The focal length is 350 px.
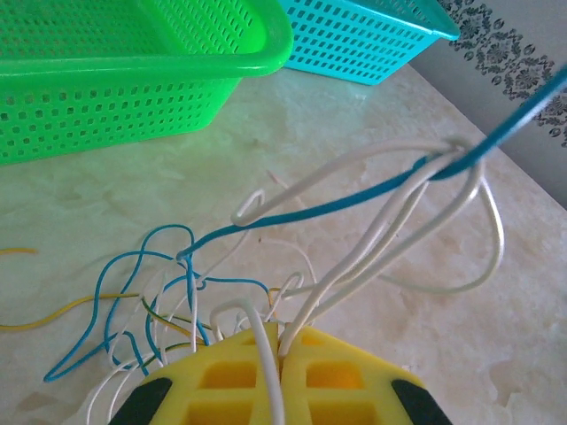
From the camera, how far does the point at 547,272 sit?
0.389m

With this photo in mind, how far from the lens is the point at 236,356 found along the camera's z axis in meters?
0.073

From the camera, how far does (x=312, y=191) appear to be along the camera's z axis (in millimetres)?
308

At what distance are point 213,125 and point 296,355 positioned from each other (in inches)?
10.26

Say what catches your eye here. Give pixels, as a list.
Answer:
- blue cable (354, 199)

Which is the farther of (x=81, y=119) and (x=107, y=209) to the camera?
(x=107, y=209)

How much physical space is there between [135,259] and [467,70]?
23.80 inches

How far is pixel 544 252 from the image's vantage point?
410 mm

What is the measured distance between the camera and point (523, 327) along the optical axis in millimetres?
323

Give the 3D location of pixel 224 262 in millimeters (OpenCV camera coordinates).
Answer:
(-36, 32, 236)

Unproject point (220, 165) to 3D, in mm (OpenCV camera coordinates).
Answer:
(-46, -41, 282)

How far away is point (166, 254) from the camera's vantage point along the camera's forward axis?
0.223 metres

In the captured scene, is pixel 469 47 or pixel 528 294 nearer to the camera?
pixel 528 294

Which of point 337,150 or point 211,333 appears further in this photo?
point 337,150

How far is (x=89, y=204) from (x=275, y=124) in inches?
7.30

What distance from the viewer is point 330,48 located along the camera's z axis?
0.371 meters

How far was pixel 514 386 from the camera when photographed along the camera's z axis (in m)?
0.279

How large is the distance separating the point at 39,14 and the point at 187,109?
0.166 metres
